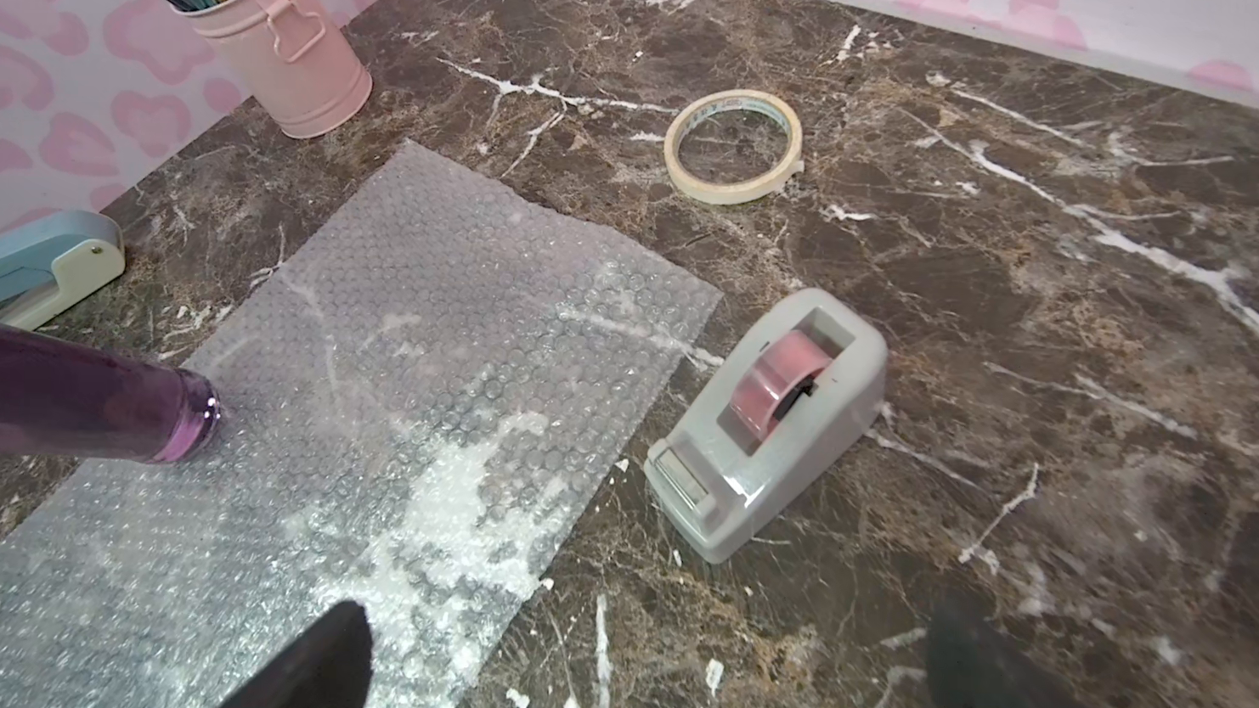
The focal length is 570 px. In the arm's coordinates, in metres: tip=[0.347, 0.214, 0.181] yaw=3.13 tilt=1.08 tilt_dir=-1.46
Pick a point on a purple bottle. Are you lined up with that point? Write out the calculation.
Purple bottle: at (37, 396)
Going straight down, the gripper lands at: (737, 691)
Offset right in the picture ≈ -0.303 m
Offset up in the picture ≈ 0.102 m
Picture right, in the arm's axes = (cos(yaw), sin(yaw)) = (cos(3.13), sin(3.13)) = (-1.000, 0.012)
Picture up, in the arm's axes = (-sin(yaw), cos(yaw)) = (-0.012, -1.000)
Move = offset right · picture right + offset up · picture up = -0.303 · (-1.000, 0.012) + 0.102 · (-0.012, -1.000) = (0.302, -0.106) m
Target = tip + move = (0.347, 0.214) + (0.302, -0.106) = (0.649, 0.108) m
Distance to move = √(0.302² + (-0.106)²) = 0.320 m
Lined up (within 0.02 m)? 0.320 ≥ 0.02, so no
